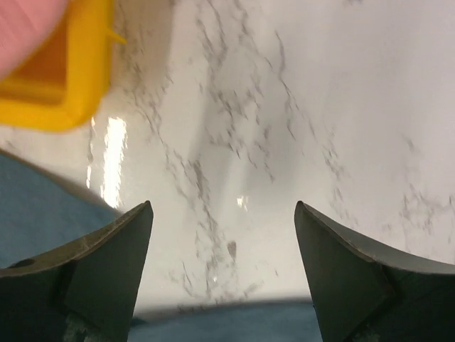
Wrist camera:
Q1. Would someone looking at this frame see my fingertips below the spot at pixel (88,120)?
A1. Yes.

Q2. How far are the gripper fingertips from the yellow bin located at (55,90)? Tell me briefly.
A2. I'd put it at 0.126 metres.

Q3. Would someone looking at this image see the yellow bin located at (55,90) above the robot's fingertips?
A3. Yes.

